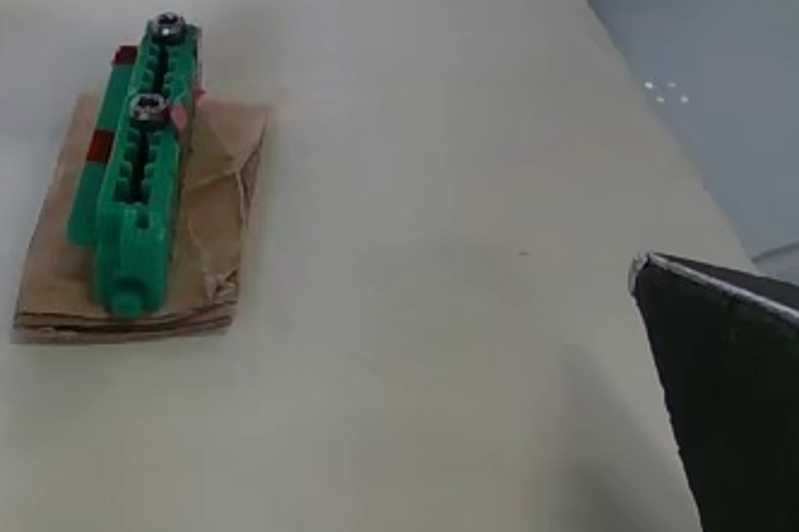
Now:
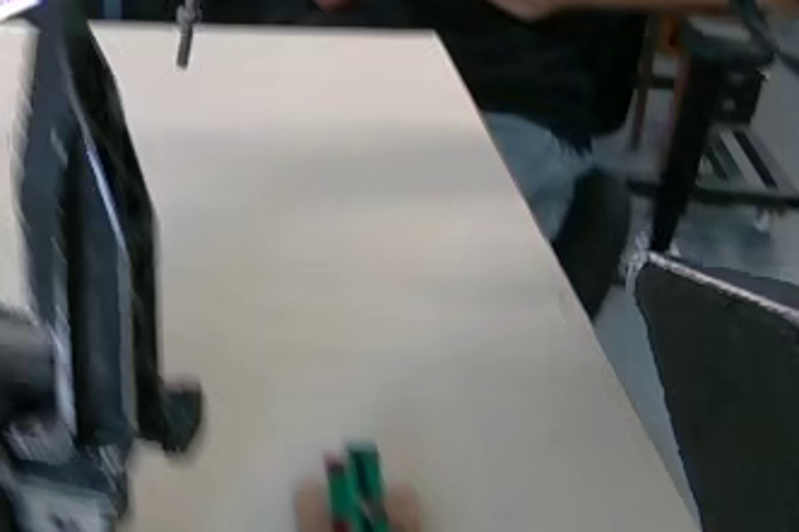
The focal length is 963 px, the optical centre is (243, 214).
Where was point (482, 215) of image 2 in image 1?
out of view
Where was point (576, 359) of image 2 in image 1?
out of view
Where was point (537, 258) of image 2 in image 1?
out of view
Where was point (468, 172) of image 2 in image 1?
out of view
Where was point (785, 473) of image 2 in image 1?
on the gripper
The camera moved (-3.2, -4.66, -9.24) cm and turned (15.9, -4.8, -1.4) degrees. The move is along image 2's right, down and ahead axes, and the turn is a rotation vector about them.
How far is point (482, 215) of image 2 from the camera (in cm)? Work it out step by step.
In image 1: out of view, so can't triangulate
Estimated depth ≈ 40.6 cm
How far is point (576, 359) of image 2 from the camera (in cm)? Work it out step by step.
In image 1: out of view, so can't triangulate
Estimated depth ≈ 30.5 cm
